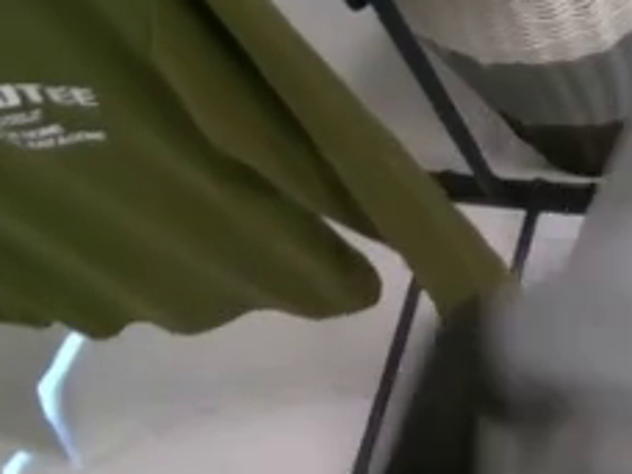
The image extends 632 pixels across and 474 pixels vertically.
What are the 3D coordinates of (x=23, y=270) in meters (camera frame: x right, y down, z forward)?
(-0.225, 0.029, 0.755)

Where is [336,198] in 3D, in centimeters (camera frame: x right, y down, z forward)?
(1.7, -2.6, 64.6)

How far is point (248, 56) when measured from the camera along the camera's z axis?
54.9 cm

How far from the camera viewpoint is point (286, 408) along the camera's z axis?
4.317 feet

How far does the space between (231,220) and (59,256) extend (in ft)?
0.451

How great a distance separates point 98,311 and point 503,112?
608mm

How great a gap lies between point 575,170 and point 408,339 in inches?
13.17

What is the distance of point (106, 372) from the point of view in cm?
149.9

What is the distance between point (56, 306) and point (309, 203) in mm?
279

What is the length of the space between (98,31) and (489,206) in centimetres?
85.0

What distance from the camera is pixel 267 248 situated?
725mm

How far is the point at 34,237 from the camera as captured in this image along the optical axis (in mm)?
705

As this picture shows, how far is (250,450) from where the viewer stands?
1313 millimetres

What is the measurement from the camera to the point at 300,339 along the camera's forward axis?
4.445ft

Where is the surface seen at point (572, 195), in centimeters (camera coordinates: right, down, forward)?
(35.8, -5.8, 122.6)

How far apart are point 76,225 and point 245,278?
138 millimetres

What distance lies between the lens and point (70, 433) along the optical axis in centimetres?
147.5

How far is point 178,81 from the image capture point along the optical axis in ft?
1.830
